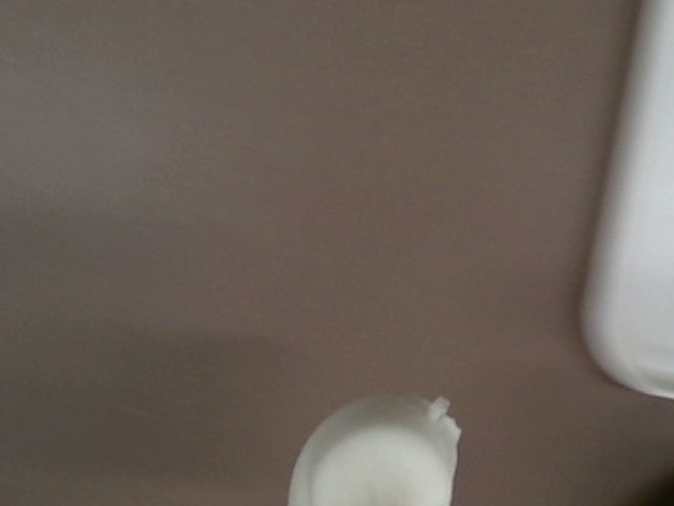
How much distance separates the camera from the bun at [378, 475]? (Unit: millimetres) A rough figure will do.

139 mm

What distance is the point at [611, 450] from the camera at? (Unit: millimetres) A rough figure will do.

291 mm

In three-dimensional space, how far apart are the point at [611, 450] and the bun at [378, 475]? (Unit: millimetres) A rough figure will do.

190 mm

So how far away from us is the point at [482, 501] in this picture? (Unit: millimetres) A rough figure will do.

297 mm

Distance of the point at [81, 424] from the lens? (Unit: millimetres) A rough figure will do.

311 mm

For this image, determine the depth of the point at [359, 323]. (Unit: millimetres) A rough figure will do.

298 mm

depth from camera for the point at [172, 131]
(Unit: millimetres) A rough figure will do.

302 mm

